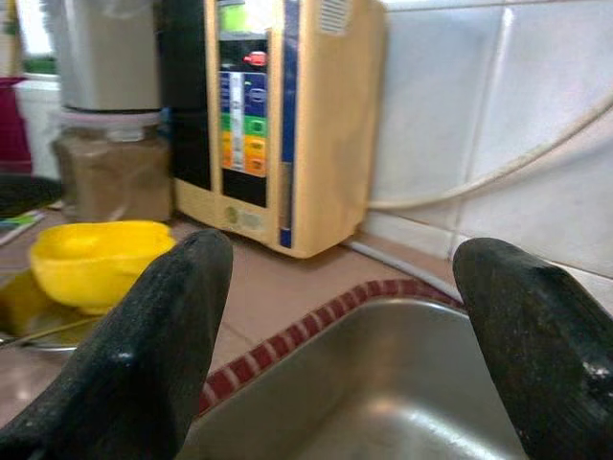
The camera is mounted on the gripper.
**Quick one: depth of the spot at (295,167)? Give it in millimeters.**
362 millimeters

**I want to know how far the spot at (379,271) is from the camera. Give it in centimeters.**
42.1 centimeters

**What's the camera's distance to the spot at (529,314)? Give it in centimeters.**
6.9 centimeters

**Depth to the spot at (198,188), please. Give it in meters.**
0.458 meters

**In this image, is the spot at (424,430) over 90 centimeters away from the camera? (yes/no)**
no

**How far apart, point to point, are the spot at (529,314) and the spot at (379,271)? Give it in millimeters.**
356 millimeters

